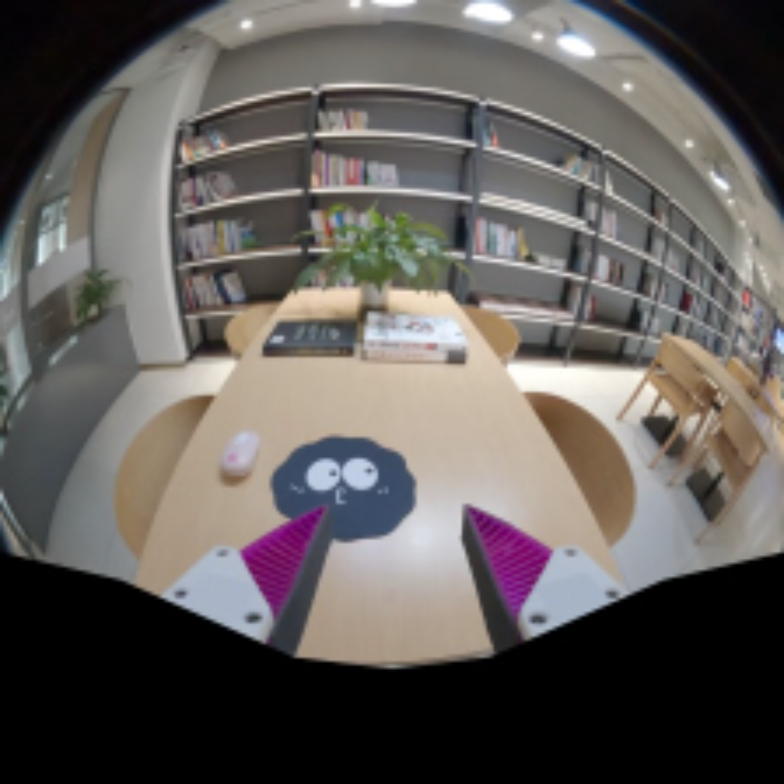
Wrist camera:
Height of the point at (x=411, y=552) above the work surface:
0 cm.
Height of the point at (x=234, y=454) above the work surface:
4 cm.
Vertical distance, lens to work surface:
38 cm.
